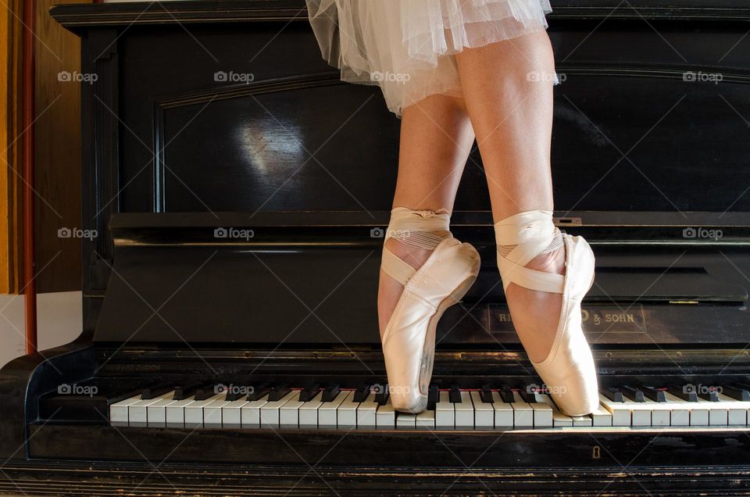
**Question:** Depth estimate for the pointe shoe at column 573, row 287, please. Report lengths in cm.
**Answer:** Close to 69 cm.

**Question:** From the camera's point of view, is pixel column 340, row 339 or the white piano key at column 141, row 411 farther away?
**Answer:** The more distant is pixel column 340, row 339.

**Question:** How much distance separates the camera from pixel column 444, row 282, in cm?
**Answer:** Maybe 77 cm.

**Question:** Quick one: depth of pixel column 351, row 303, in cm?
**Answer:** The depth is 96 cm.

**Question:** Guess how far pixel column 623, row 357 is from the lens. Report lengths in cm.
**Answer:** Approximately 89 cm.

